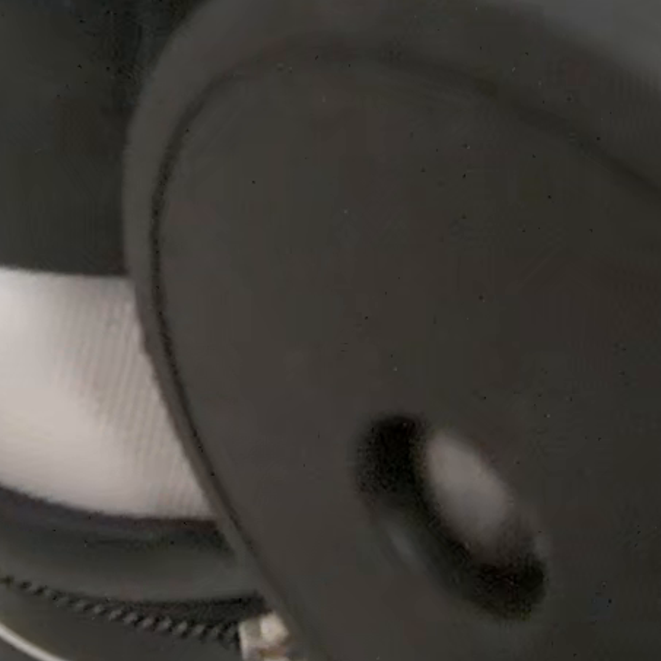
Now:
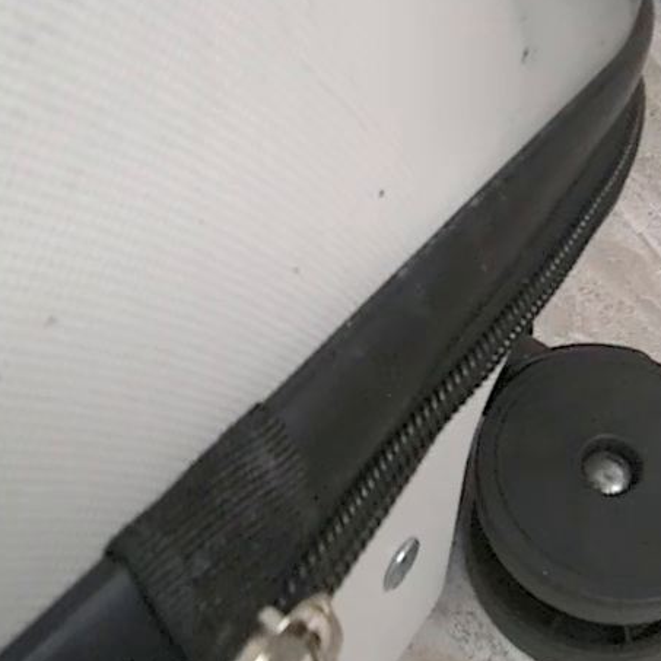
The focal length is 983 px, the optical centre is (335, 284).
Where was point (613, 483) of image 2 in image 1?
out of view
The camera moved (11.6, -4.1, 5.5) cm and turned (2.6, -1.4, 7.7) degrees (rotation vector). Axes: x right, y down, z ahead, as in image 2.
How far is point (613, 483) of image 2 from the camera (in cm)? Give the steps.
In image 1: out of view, so can't triangulate
Depth by eye ≈ 21.4 cm
